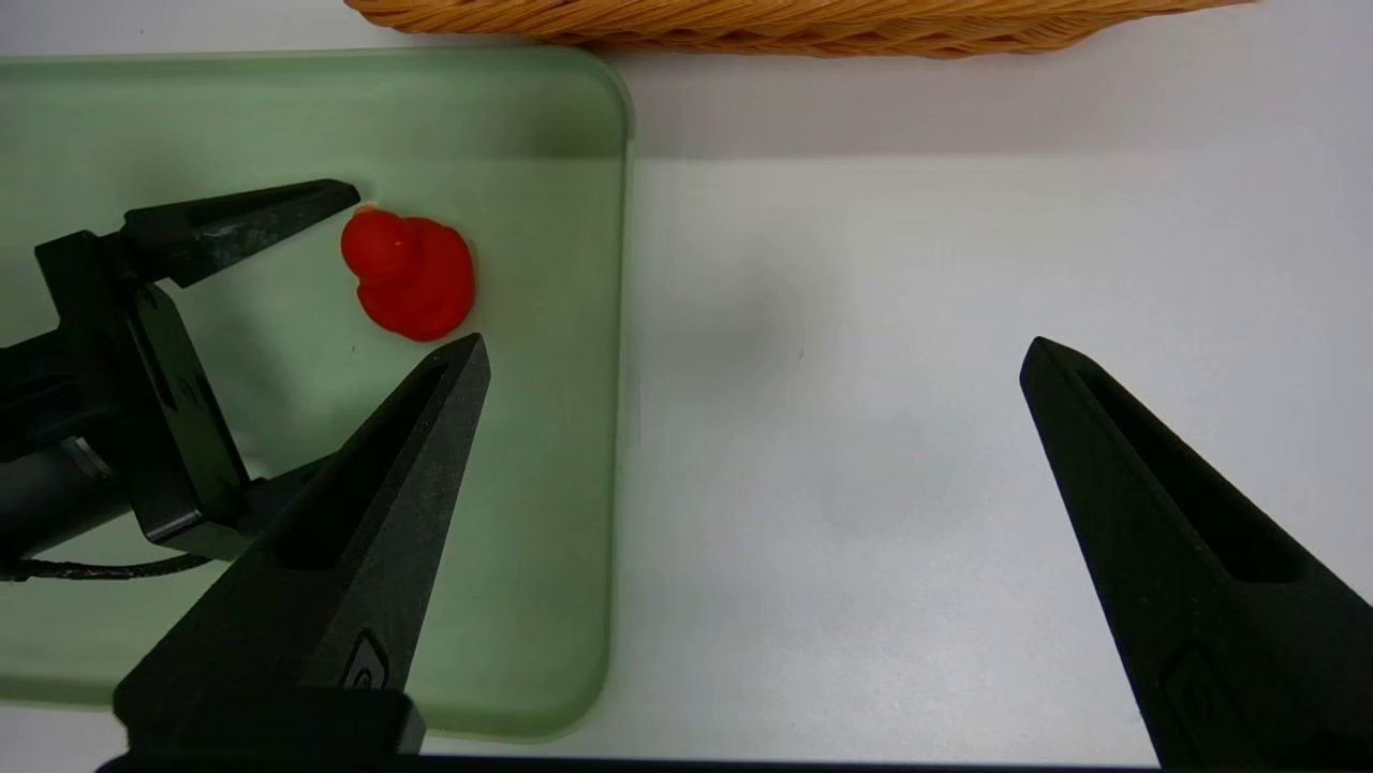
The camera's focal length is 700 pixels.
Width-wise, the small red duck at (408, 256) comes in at 4.5 centimeters.
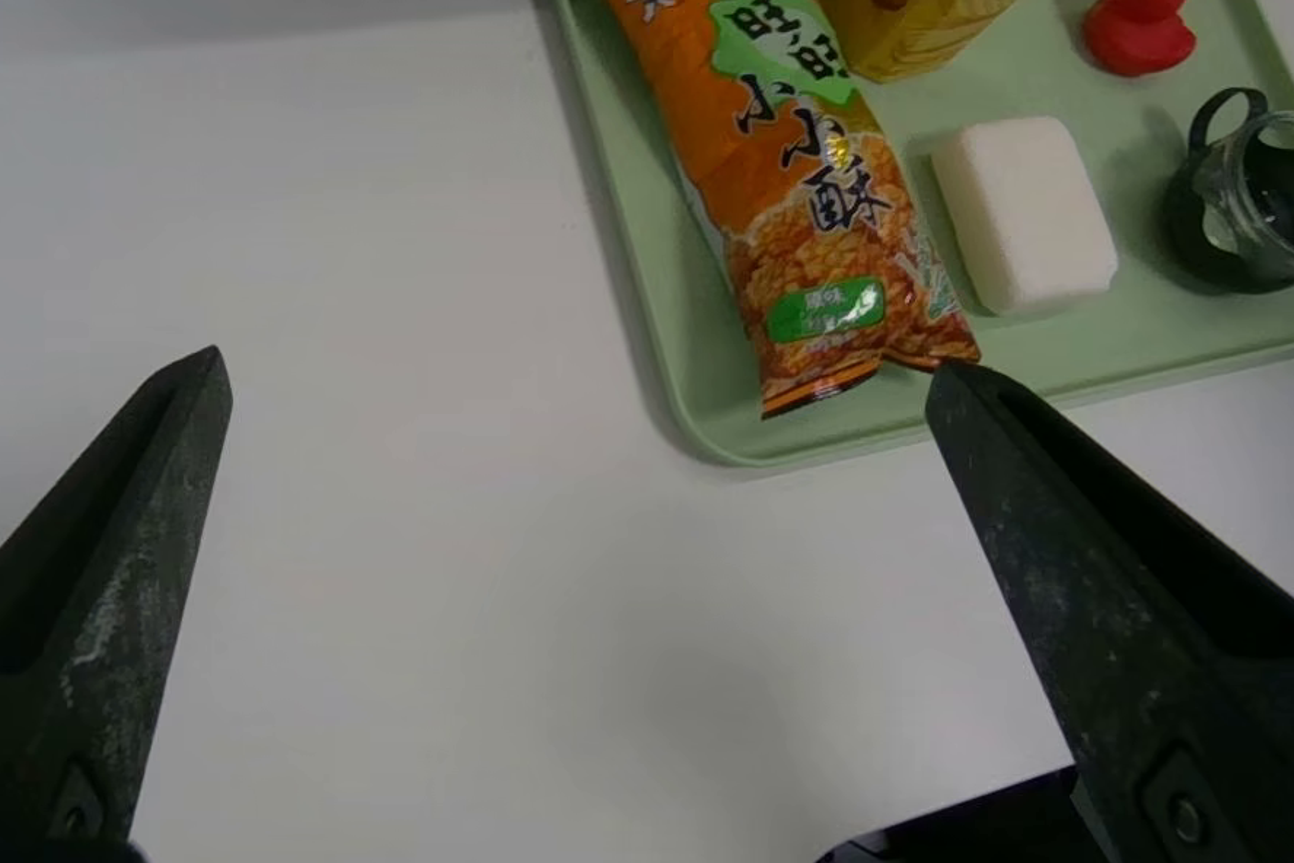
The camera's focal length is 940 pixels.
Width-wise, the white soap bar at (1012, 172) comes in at 6.4 centimeters.
